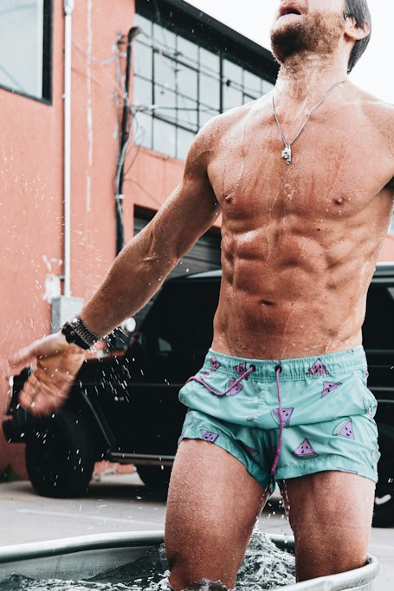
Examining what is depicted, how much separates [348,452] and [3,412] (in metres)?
8.78

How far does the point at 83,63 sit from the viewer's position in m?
12.9

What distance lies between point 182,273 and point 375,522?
12.8 feet

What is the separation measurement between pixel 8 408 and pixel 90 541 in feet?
24.5

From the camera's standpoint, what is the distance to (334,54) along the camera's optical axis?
2.64 m

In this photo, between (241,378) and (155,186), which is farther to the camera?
(155,186)

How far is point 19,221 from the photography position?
11.7 m

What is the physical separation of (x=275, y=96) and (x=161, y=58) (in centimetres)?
1235

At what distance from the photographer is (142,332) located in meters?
9.39

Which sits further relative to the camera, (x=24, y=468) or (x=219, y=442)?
(x=24, y=468)

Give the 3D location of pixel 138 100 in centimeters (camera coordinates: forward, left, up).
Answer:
(1407, 75, 254)

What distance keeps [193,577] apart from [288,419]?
0.42 meters

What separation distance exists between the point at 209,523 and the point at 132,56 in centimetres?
1177

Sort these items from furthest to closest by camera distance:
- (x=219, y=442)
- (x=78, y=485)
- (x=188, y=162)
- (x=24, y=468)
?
(x=24, y=468) → (x=78, y=485) → (x=188, y=162) → (x=219, y=442)

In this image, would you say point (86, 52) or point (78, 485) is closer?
point (78, 485)

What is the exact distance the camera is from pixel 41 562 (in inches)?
97.1

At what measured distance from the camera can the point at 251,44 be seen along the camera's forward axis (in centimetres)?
1693

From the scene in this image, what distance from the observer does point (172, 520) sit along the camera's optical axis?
237cm

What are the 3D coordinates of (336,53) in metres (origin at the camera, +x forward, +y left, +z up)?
(2.65, -0.35, 0.60)

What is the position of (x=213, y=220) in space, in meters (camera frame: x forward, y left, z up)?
(2.79, -0.04, 0.20)

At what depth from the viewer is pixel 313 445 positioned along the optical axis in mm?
2307

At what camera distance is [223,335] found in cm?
255

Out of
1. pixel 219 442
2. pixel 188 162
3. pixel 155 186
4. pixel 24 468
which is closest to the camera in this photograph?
pixel 219 442
